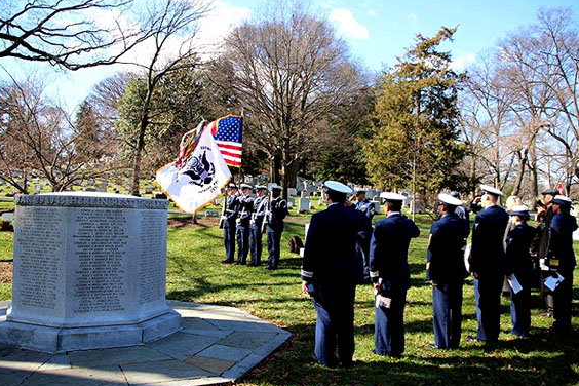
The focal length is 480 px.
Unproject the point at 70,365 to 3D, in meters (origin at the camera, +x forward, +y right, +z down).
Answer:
(5.16, -2.33, 1.84)

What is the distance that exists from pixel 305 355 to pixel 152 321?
2.03 meters

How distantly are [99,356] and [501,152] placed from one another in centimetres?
4187

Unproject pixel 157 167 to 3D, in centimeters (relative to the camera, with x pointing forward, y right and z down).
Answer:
(2340, -636, -121)

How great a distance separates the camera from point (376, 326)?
5938 millimetres

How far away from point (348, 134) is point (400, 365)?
1349 inches

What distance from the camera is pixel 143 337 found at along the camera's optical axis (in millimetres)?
6012

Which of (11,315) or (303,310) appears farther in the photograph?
(303,310)

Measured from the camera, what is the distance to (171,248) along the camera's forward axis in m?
15.4

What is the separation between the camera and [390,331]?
19.0 ft

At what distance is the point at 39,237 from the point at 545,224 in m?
8.06

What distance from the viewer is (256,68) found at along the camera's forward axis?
3259 cm

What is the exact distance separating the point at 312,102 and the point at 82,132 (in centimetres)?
2029

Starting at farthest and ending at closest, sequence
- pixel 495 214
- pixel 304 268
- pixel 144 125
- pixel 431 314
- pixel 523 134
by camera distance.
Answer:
pixel 523 134, pixel 144 125, pixel 431 314, pixel 495 214, pixel 304 268

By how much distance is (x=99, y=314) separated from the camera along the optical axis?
588 centimetres

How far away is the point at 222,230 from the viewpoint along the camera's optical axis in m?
19.1

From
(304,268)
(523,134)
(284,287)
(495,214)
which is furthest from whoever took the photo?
(523,134)

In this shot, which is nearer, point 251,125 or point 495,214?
point 495,214

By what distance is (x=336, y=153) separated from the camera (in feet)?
139

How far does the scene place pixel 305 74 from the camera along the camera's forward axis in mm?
32254

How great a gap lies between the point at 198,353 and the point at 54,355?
159 centimetres

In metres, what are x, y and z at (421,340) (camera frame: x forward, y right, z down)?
(6.58, 1.81, 2.02)

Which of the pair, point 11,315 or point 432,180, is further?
point 432,180
